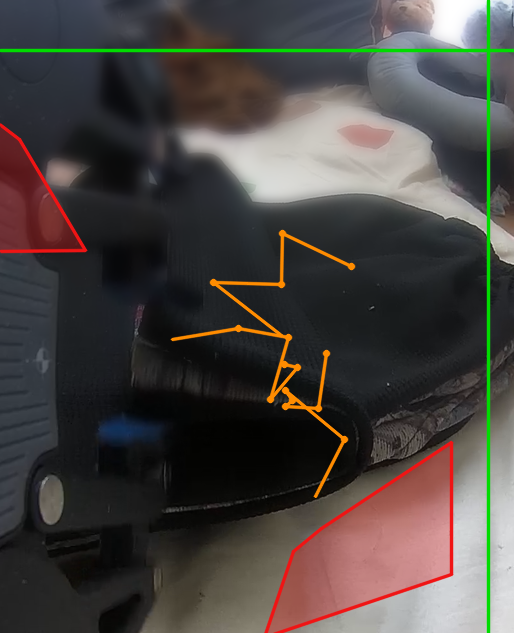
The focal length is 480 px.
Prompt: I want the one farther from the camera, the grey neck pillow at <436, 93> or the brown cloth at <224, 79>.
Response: brown cloth

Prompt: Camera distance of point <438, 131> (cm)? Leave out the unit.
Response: 64.5

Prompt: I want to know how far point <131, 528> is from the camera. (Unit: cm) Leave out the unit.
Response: 8.1

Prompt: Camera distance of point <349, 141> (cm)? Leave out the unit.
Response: 61.9

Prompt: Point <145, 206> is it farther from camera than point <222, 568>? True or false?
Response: False.

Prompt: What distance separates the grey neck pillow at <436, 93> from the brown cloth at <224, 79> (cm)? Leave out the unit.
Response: 34.5

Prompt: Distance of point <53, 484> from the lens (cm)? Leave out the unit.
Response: 5.7

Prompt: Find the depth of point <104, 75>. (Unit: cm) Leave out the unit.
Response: 7.4

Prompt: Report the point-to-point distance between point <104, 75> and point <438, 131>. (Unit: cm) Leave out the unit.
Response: 68.3

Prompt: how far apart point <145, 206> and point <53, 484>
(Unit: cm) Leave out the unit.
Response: 5.4

